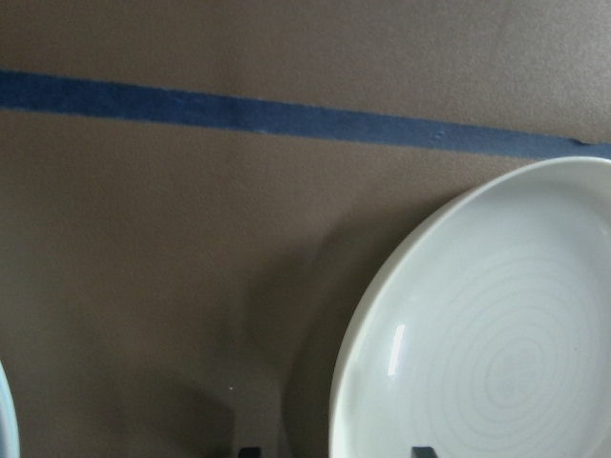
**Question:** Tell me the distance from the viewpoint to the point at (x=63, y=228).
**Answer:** approx. 0.128 m

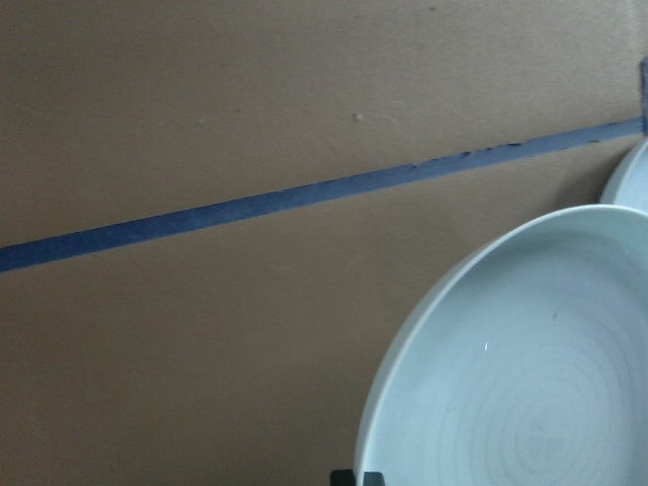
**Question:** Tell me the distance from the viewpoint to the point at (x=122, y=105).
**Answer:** approx. 0.198 m

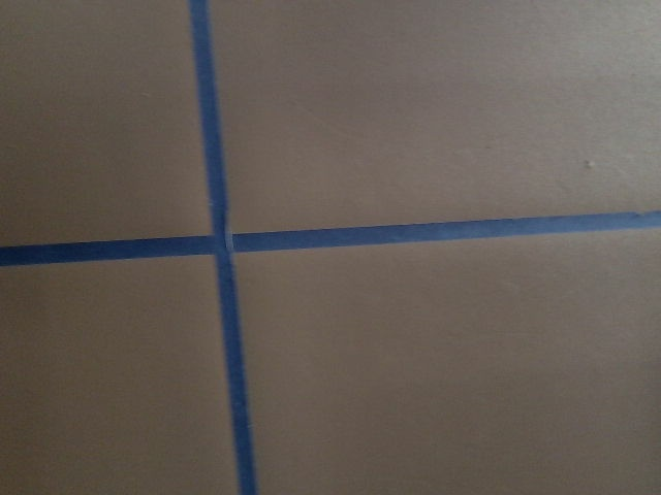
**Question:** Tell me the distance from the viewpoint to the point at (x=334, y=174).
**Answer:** approx. 0.267 m

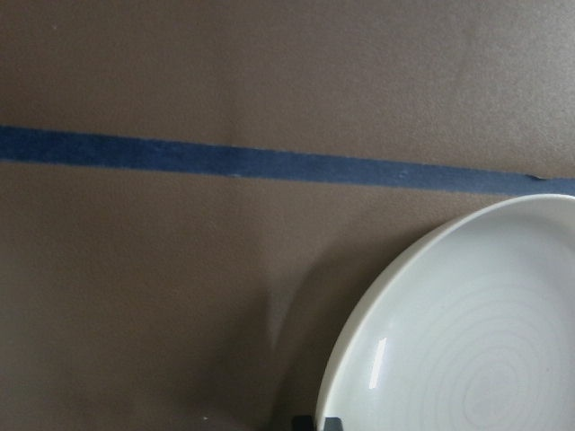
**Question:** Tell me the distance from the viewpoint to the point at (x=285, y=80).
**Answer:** approx. 0.145 m

